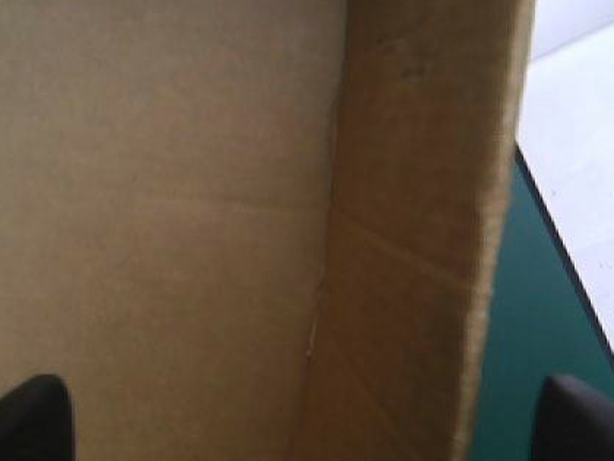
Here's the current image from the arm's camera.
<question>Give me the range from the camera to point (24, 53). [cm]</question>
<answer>18.9 cm, roughly.</answer>
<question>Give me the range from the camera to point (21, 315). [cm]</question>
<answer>19.6 cm or so.</answer>
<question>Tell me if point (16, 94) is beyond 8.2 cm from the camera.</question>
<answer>yep</answer>
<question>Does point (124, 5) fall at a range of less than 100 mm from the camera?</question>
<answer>nope</answer>
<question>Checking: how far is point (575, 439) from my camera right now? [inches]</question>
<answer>4.2 in, roughly.</answer>
